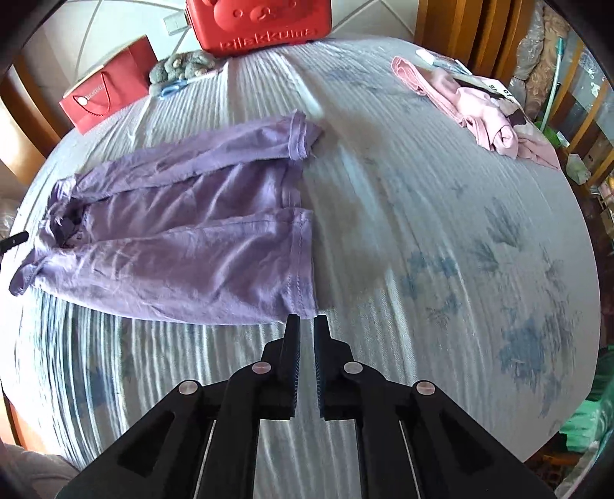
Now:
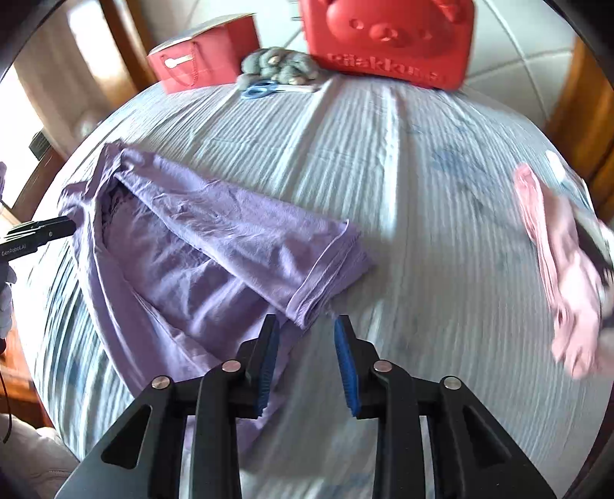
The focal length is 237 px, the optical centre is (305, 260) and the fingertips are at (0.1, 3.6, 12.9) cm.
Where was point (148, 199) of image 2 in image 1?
[120, 184]
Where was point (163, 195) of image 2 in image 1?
[134, 172]
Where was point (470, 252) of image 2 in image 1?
[380, 110]
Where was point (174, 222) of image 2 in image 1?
[158, 175]
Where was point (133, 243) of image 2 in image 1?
[117, 218]
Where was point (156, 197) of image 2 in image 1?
[128, 177]
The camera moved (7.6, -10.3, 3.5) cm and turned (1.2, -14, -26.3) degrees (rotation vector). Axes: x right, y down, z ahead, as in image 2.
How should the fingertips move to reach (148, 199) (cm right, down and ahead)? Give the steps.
Same point in image 1: (120, 184)
Lens distortion: large, but it has little effect on this depth
Corrected for the turn = (120, 184) rotated by (-1.2, 14, 26.3) degrees = (241, 146)
Parallax in x = 241 − 148 = 93 px
Pixels from centre = 241 − 305 = -64 px
Depth = (focal length × move right − pixels from centre × move ahead) / parallax = (237 × 7.6 − (-64) × 3.5) / 93 = (1801.2 − (-224)) / 93 = 2025.2 / 93 = 21.8 cm
Right of the camera ≈ -17.7 cm
Down from the camera ≈ -6.9 cm
Offset = (right, down, depth) − fingertips = (-17.7, -6.9, 21.8) − (0.1, 3.6, 12.9) = (-17.8, -10.5, 8.9) cm
Between the fingers? no
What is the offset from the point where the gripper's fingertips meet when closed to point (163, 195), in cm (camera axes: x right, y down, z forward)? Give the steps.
Same point in image 1: (134, 172)
Lens distortion: large, but it has little effect on this depth
Corrected for the turn = (134, 172) rotated by (-1.2, 14, 26.3) degrees = (256, 140)
Parallax in x = 256 − 163 = 93 px
Pixels from centre = 256 − 305 = -49 px
Depth = (focal length × move right − pixels from centre × move ahead) / parallax = (237 × 7.6 − (-49) × 3.5) / 93 = (1801.2 − (-171.5)) / 93 = 1972.7 / 93 = 21.2 cm
Right of the camera ≈ -15.1 cm
Down from the camera ≈ -6.8 cm
Offset = (right, down, depth) − fingertips = (-15.1, -6.8, 21.2) − (0.1, 3.6, 12.9) = (-15.2, -10.4, 8.3) cm
Between the fingers? no
